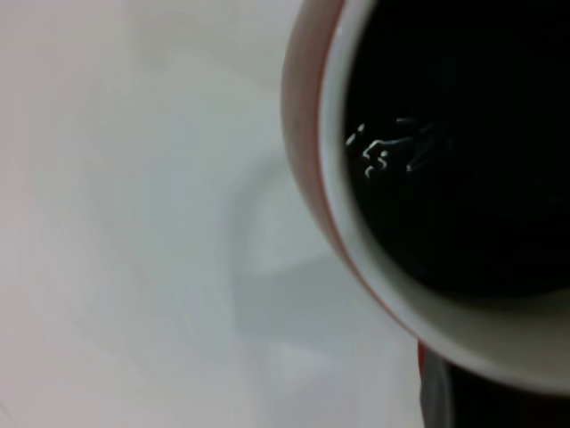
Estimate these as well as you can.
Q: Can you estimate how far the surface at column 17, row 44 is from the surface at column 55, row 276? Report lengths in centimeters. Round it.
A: 8 centimeters
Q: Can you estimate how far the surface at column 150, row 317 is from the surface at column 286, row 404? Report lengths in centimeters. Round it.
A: 6 centimeters
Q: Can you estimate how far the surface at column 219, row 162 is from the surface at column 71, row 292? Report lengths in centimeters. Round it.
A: 7 centimeters
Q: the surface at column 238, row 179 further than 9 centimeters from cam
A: yes
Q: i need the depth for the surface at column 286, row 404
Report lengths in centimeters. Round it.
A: 20 centimeters
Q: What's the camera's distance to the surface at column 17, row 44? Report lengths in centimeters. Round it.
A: 17 centimeters
